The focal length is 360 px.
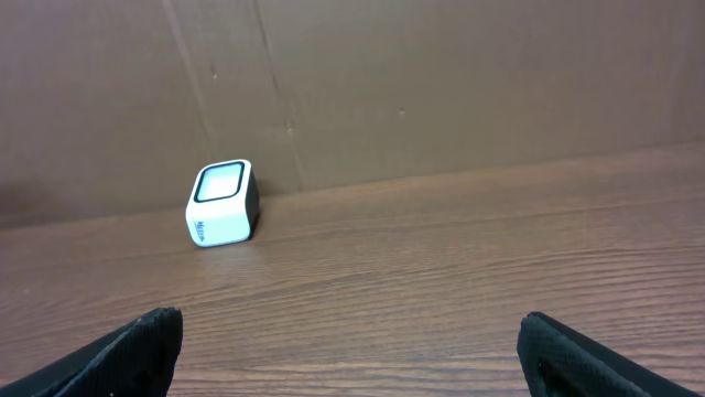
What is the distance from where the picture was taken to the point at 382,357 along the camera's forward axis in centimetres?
30.2

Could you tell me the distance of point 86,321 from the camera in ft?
1.375

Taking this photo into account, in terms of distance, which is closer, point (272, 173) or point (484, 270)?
point (484, 270)

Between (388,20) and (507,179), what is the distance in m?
0.299

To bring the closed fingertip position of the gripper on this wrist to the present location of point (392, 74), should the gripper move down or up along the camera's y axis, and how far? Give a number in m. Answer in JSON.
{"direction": "up", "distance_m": 0.224}

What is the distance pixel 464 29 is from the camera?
0.514 m

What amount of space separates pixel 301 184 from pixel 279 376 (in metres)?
0.391

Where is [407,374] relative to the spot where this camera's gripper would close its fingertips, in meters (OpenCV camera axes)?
(0.046, 0.107, 0.189)

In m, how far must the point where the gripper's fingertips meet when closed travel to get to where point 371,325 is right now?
0.258

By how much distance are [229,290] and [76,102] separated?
0.488 metres

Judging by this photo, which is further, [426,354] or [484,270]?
[484,270]

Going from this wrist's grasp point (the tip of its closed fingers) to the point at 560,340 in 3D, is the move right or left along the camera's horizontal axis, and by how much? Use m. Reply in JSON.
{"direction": "right", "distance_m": 0.046}

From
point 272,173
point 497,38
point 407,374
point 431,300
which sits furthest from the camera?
point 272,173

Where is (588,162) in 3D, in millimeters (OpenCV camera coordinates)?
(375, -54, 556)

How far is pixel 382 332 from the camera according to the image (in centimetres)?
32.6

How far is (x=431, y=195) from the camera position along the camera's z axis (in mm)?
551

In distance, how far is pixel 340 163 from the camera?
2.054ft

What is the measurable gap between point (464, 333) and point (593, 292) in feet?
0.419

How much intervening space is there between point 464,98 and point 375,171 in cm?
18.6

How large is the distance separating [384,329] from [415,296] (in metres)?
0.051

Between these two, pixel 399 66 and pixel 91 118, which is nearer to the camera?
pixel 399 66

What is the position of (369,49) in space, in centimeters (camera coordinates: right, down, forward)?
(3.1, -22.4, 54.0)

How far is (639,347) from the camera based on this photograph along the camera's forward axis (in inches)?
10.55

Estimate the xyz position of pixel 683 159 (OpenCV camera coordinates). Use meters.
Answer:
(0.481, -0.054, 0.510)

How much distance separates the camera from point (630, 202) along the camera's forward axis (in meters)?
0.438

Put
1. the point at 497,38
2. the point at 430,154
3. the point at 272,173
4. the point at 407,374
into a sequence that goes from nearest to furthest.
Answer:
the point at 407,374
the point at 497,38
the point at 430,154
the point at 272,173

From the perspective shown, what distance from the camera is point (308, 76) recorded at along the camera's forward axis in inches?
22.30
